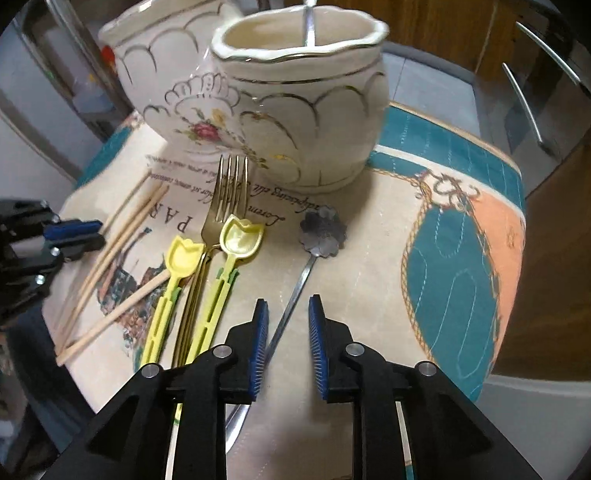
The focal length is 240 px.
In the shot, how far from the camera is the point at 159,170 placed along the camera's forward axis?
0.176 m

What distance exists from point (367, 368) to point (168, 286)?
118 millimetres

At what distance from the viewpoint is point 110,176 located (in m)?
0.186

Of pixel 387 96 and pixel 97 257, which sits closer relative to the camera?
pixel 387 96

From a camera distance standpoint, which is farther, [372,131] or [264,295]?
[264,295]

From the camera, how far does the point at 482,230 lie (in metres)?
0.127

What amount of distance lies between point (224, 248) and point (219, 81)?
0.300 feet

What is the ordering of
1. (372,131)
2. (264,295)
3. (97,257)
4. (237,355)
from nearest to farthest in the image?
(237,355) < (372,131) < (264,295) < (97,257)

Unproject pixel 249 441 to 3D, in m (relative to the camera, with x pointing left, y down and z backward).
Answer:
(0.025, 0.114, -0.099)

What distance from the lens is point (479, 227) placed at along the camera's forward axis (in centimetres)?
12.8

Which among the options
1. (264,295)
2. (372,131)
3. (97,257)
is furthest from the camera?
(97,257)

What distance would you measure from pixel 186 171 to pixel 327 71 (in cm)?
14.1

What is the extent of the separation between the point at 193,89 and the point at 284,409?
6.92 inches

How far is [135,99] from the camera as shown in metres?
0.102

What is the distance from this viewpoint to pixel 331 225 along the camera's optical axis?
0.142 m

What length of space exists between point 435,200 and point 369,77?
9.6 cm

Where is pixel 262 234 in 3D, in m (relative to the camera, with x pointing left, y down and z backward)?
(0.019, -0.003, -0.142)

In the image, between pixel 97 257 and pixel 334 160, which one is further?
pixel 97 257

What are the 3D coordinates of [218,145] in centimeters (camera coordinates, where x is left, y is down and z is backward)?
(5.1, -6.3, -14.5)

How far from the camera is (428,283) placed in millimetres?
122

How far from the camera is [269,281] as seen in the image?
134 millimetres

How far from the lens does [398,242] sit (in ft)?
0.438

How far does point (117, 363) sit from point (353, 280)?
0.568ft
